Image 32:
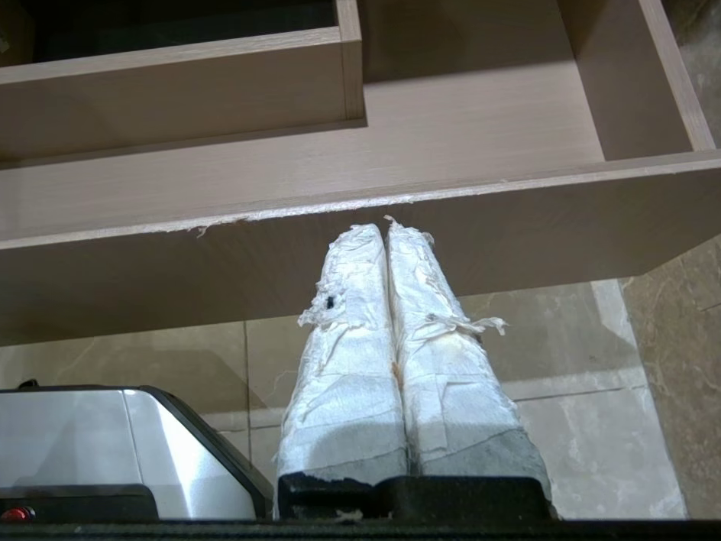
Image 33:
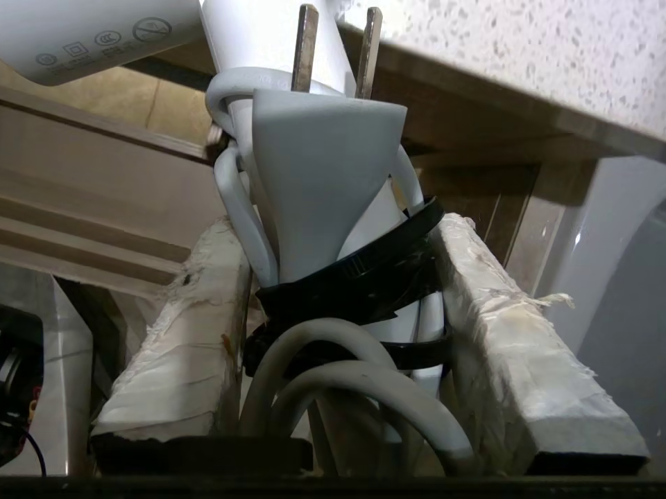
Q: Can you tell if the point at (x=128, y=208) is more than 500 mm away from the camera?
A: yep
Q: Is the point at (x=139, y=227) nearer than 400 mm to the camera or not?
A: nope
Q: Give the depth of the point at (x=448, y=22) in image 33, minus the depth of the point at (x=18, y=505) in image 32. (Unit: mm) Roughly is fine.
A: -221 mm
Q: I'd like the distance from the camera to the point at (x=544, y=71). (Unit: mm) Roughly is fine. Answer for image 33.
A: 226 mm
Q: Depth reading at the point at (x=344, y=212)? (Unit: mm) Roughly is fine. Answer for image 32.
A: 289 mm
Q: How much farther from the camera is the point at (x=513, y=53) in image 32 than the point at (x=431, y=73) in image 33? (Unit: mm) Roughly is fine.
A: 332 mm
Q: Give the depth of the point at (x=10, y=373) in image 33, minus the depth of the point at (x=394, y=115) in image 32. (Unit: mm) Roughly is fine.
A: 290 mm
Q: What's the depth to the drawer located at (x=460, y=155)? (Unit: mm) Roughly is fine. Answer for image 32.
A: 526 mm
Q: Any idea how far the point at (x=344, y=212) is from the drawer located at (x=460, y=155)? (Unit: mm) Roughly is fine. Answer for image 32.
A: 279 mm
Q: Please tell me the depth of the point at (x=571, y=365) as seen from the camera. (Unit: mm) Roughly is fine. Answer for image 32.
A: 703 mm
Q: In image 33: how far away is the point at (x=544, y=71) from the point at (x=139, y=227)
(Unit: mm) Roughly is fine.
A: 690 mm
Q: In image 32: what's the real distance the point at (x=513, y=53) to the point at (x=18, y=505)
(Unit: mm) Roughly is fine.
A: 691 mm
